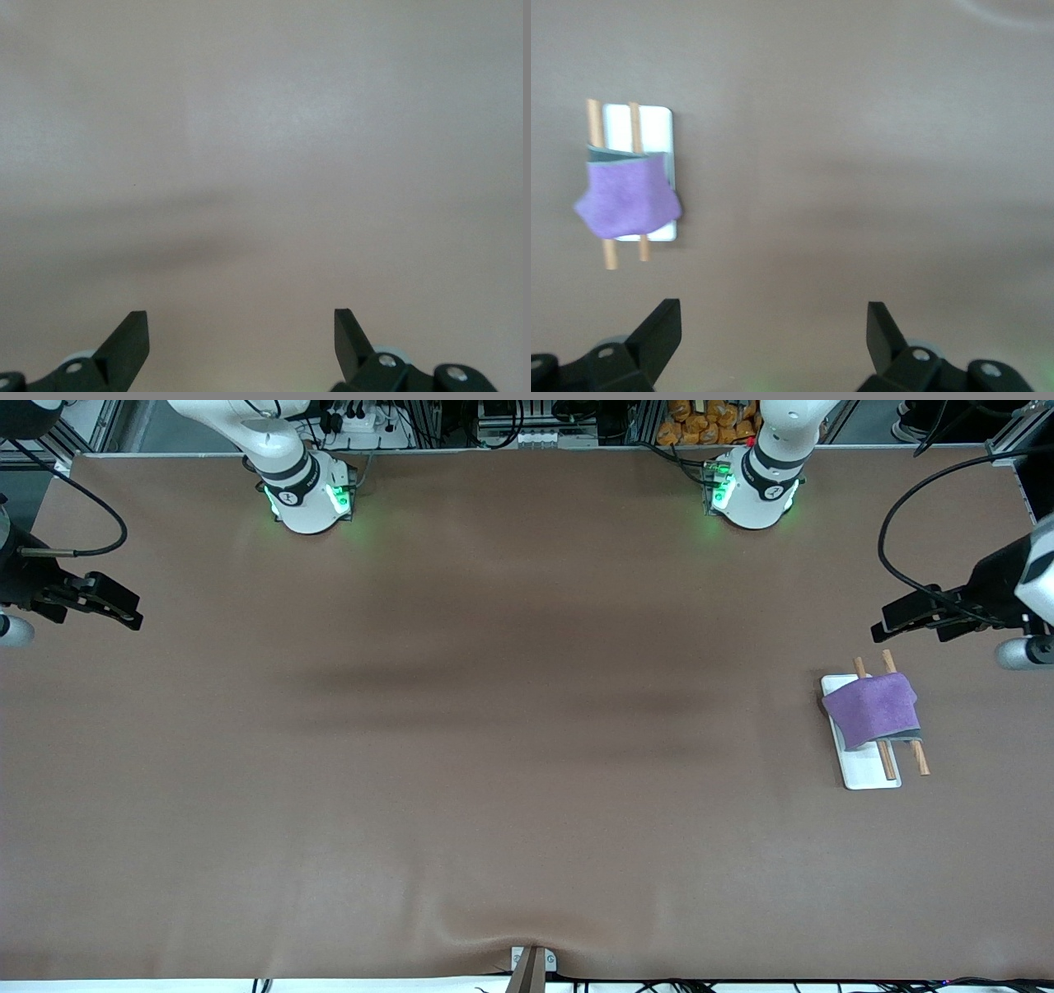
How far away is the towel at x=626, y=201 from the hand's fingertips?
roughly 37.2 centimetres
